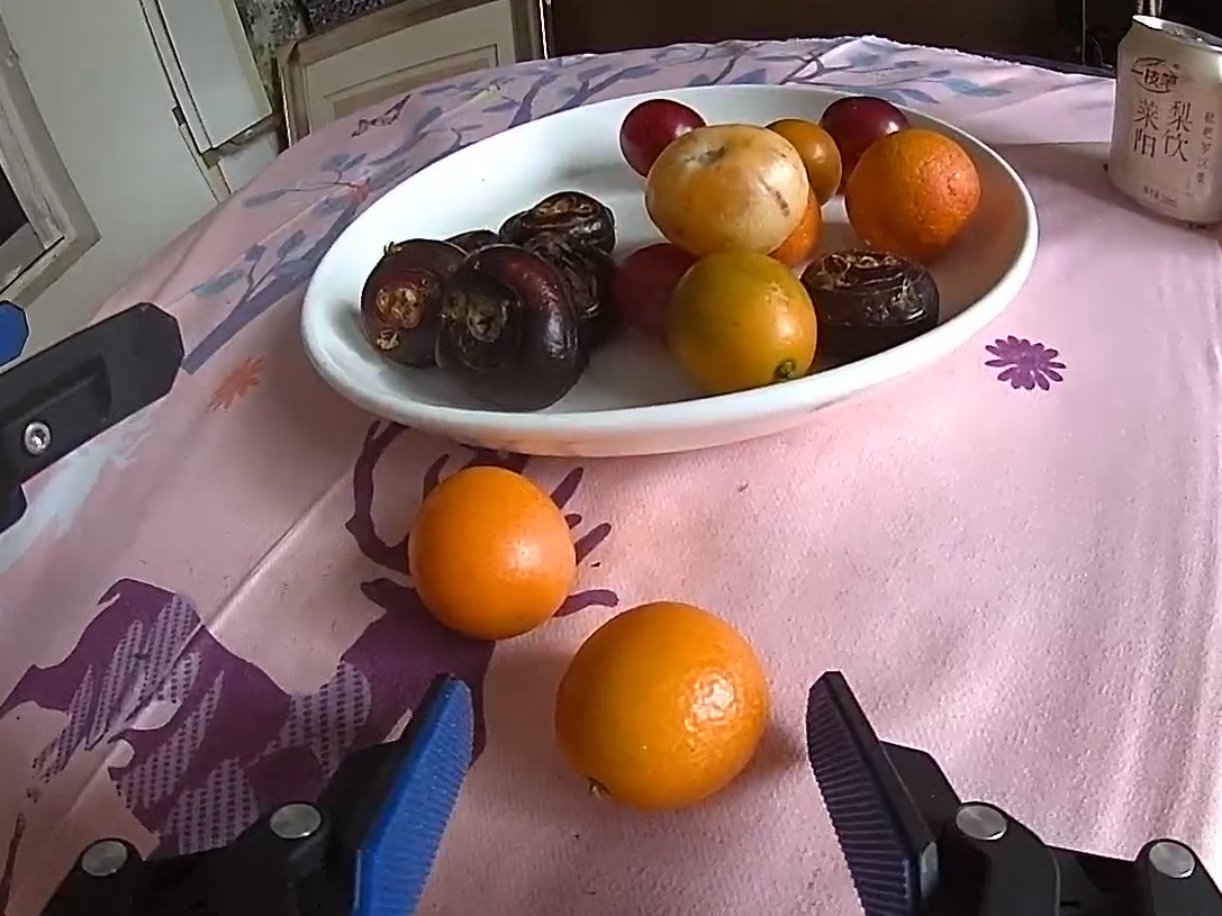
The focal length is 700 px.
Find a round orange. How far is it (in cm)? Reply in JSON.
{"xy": [490, 549], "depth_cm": 13.7}
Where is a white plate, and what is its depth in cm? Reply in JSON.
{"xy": [446, 198], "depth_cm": 28.4}
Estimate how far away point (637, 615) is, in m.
0.120
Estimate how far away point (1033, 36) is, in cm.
73.2
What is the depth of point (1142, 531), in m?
0.138
